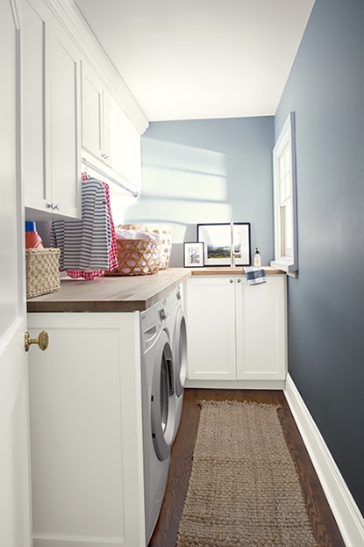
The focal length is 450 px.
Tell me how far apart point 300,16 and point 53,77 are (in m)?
1.33

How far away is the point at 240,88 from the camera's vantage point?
133 inches

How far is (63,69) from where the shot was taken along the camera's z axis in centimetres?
218

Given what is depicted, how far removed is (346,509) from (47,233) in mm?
2058

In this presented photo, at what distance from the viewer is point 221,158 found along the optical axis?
4129 mm

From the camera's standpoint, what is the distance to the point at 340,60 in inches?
67.9

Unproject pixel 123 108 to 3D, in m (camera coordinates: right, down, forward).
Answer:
(-0.45, -1.25, 3.40)

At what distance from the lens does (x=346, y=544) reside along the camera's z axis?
5.36 feet

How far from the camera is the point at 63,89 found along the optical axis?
2.17 metres

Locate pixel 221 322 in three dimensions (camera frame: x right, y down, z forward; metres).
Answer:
(0.31, 0.39, 3.53)

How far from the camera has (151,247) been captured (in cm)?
296

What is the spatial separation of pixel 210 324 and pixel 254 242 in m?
1.01

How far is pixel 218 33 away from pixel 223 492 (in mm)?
2395

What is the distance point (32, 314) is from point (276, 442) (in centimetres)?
165

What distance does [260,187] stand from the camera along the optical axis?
4.10 metres

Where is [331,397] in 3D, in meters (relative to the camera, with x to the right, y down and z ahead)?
(0.66, 0.54, 1.96)

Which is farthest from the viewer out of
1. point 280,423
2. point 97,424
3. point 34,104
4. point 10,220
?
point 280,423

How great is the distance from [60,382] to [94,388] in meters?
0.12

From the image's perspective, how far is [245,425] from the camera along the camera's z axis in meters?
2.80

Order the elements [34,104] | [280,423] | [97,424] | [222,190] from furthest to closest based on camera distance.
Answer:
[222,190] → [280,423] → [34,104] → [97,424]

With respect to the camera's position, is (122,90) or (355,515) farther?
(122,90)

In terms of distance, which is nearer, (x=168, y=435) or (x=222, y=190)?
(x=168, y=435)

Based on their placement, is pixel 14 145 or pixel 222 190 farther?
pixel 222 190
